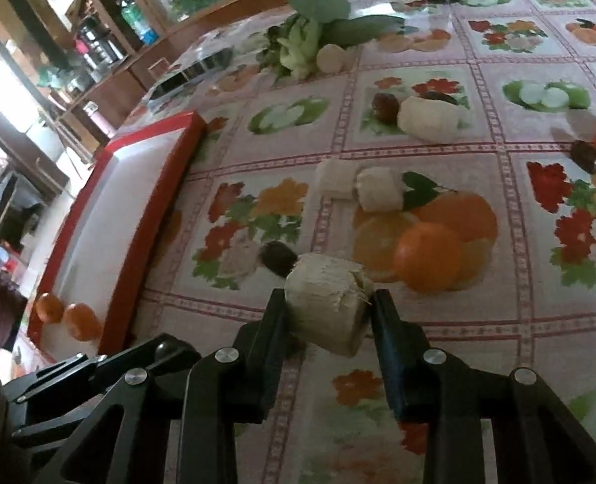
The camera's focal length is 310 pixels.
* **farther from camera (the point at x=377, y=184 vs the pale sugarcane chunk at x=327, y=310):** the point at x=377, y=184
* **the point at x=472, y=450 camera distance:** 4 cm
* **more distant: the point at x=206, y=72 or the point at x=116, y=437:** the point at x=206, y=72
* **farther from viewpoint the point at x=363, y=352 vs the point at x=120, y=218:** the point at x=120, y=218
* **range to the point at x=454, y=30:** 25 cm
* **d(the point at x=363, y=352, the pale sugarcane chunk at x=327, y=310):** 6 cm
